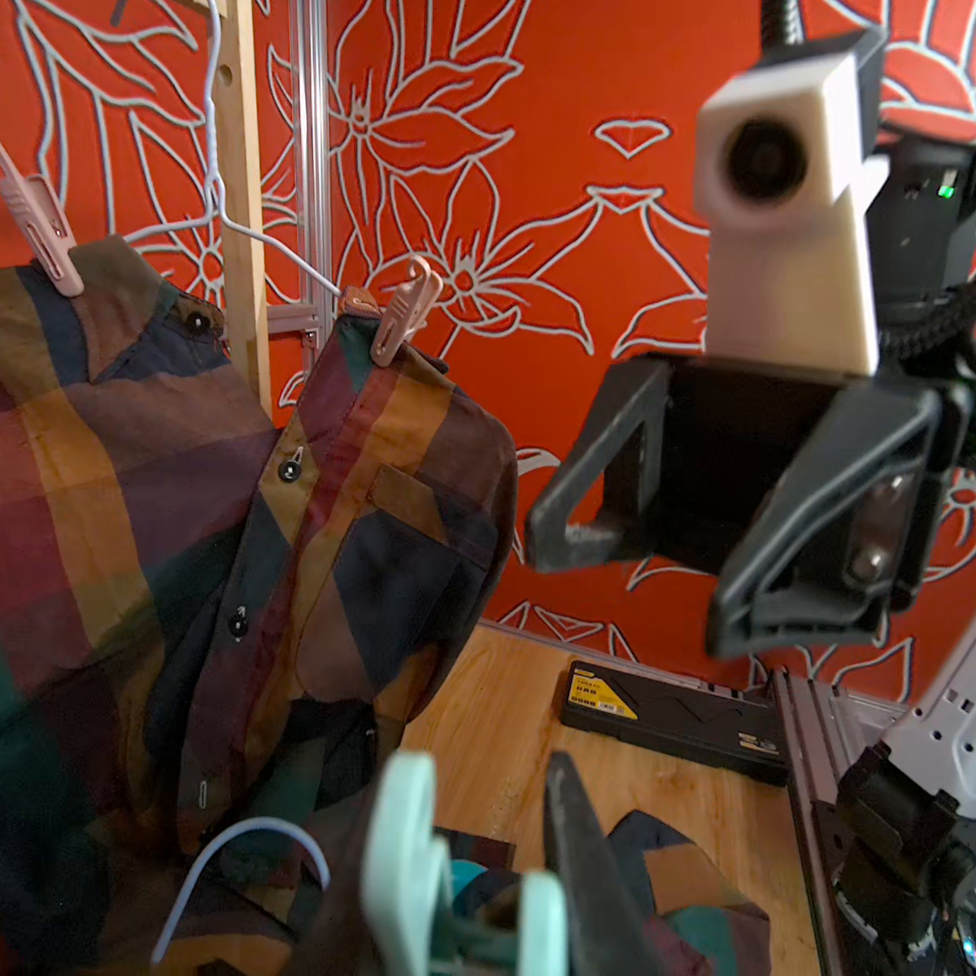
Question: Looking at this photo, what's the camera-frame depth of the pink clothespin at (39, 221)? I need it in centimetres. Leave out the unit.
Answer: 29.0

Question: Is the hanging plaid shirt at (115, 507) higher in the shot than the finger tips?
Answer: yes

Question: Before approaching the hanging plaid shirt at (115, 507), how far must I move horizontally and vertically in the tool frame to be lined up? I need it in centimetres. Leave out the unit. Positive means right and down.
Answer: [-20.4, 6.4]

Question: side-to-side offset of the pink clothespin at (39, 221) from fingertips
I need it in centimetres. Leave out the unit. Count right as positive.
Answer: -23.6

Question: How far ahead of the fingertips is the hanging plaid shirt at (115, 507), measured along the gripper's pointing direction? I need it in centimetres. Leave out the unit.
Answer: 19.9

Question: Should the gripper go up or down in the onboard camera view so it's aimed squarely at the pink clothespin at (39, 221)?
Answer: up

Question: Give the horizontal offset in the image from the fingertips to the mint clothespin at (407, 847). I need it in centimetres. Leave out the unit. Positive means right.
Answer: -1.0

